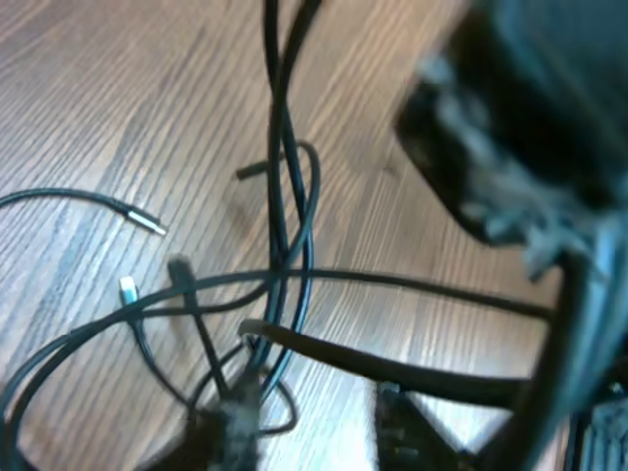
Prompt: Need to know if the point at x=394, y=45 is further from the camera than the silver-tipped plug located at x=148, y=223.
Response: Yes

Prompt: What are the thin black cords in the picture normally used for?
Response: Carrying power or signals

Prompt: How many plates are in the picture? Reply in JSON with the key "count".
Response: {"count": 0}

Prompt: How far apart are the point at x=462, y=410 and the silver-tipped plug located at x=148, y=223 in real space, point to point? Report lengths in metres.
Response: 0.309

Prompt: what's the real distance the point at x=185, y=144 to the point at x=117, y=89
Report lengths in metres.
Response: 0.064

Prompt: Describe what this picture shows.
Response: Several tangled black cables lie on a wood-grain surface, with a blurry dark object close to the camera at the upper right.

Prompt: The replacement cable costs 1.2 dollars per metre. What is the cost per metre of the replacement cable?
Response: 1.2 dollars

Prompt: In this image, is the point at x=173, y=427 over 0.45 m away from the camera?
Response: No

